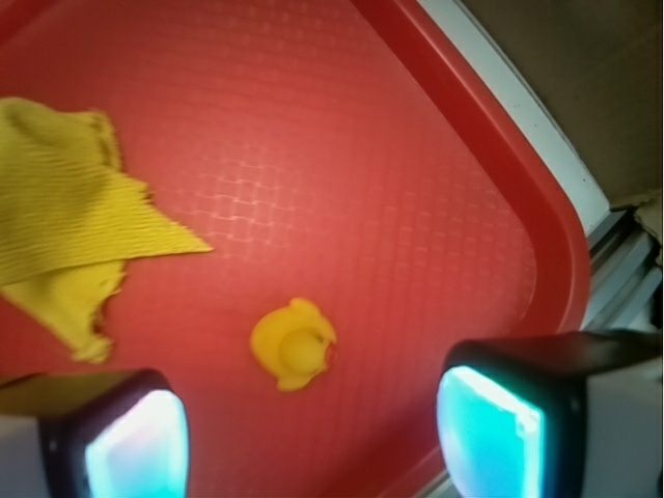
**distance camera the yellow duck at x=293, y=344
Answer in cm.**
12.5 cm

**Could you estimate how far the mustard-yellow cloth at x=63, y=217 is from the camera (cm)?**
12.7 cm

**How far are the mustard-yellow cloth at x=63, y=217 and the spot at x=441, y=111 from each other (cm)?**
17.3 cm

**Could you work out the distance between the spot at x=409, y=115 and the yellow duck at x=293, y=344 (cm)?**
12.0 cm

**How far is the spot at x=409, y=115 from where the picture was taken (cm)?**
16.4 cm

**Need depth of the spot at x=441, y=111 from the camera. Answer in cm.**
16.6 cm

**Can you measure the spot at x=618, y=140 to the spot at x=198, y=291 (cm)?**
22.1 cm

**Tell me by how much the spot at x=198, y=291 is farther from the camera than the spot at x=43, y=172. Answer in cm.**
3.1 cm

